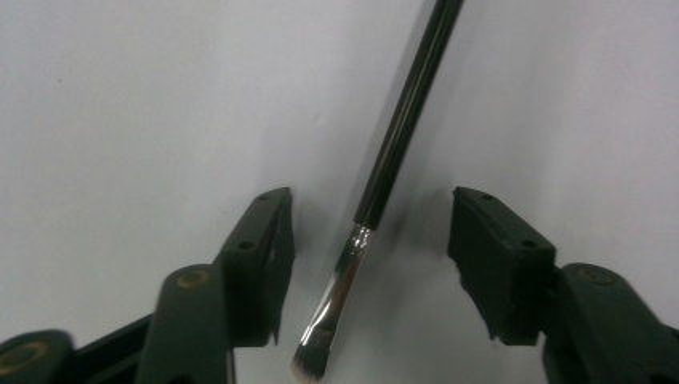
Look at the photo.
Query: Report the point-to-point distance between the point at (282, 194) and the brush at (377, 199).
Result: 2.7 cm
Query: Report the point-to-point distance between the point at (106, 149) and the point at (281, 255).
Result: 6.7 cm
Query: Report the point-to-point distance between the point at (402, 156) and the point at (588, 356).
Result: 6.5 cm
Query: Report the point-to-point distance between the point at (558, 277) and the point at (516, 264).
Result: 0.8 cm
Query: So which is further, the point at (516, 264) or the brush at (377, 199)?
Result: the brush at (377, 199)
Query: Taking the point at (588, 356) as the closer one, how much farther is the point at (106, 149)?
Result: 5.3 cm
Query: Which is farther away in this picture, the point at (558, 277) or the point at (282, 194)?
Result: the point at (282, 194)
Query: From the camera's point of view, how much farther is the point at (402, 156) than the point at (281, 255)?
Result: 2.3 cm
